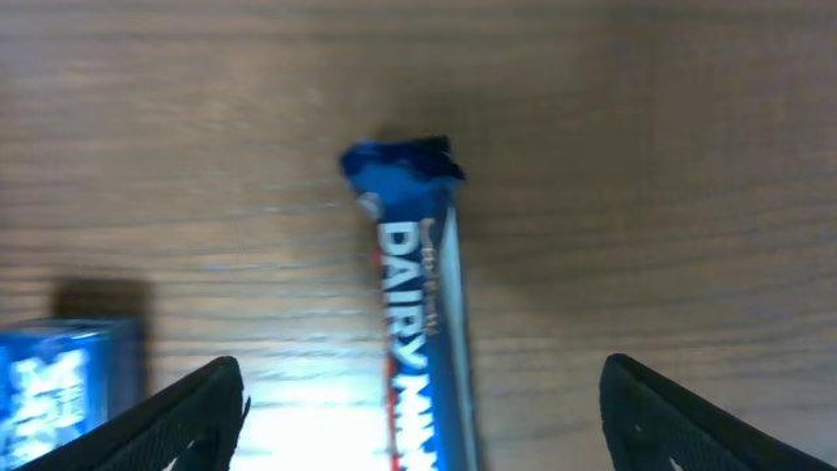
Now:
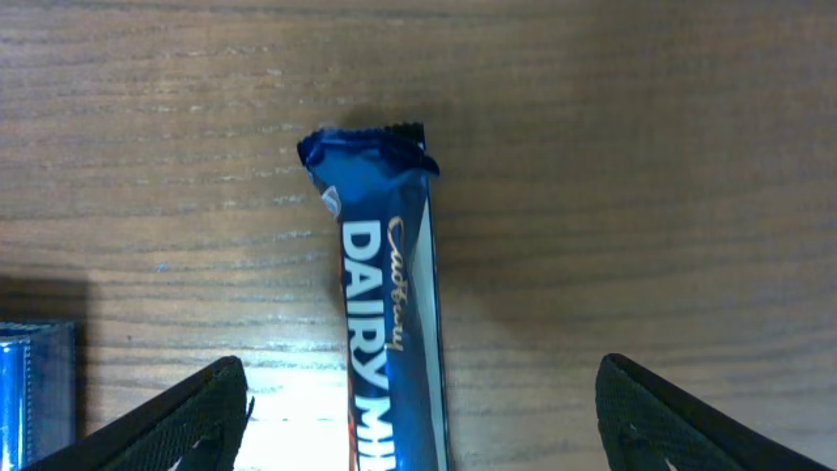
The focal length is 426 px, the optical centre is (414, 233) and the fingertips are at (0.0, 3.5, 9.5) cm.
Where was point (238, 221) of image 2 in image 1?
[282, 225]
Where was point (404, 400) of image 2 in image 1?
[438, 378]
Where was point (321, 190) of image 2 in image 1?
[357, 195]
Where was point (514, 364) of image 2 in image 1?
[533, 349]
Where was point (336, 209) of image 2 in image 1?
[375, 212]
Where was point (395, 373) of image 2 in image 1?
[431, 354]
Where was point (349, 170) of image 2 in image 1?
[385, 178]
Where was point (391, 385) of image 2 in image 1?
[428, 364]
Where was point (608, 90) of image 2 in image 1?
[614, 99]
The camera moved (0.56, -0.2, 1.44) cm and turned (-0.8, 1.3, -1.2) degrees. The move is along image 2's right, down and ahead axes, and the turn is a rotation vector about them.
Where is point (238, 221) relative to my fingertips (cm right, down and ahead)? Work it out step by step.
Match in image 1: (282, 225)
Lens distortion: small
Without the rotation = (282, 225) rotated by (0.8, -1.3, 1.2) degrees = (272, 216)
Parallax in x = 272 − 238 = 34 px
Pixels from centre = 272 − 414 = -142 px
Depth = (focal length × move right − pixels from centre × move ahead) / parallax = (426 × 0.56 − (-142) × 1.44) / 34 = (238.56 − (-204.48)) / 34 = 443.04 / 34 = 13.0 cm
Right of the camera = (x − centre x) × depth / focal length = (238 − 414) × 13.0 / 426 = -5.4 cm
Down from the camera = (y − centre y) × depth / focal length = (221 − 233) × 13.0 / 426 = -0.4 cm
From the fingertips = (right, down, depth) − fingertips = (-5.4, -0.4, 13.0) − (0.0, 3.5, 9.5) = (-5.4, -3.9, 3.5) cm
If I closed now, would that point be between the fingertips? no
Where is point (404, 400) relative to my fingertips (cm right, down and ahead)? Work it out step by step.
Match in image 1: (438, 378)
Lens distortion: small
Without the rotation = (438, 378) rotated by (0.8, -1.3, 1.2) degrees = (425, 372)
Parallax in y = 372 − 400 = -28 px
Pixels from centre = 372 − 233 = 139 px
Depth = (focal length × move down − pixels from centre × move ahead) / parallax = (426 × (-0.2) − 139 × 1.44) / (-28) = (-85.2 − 200.16) / (-28) = -285.36 / (-28) = 10.2 cm
Right of the camera = (x − centre x) × depth / focal length = (404 − 414) × 10.2 / 426 = -0.2 cm
Down from the camera = (y − centre y) × depth / focal length = (400 − 233) × 10.2 / 426 = 4.0 cm
From the fingertips = (right, down, depth) − fingertips = (-0.2, 4.0, 10.2) − (0.0, 3.5, 9.5) = (-0.2, 0.5, 0.7) cm
If I closed now, would that point be between the fingertips? yes
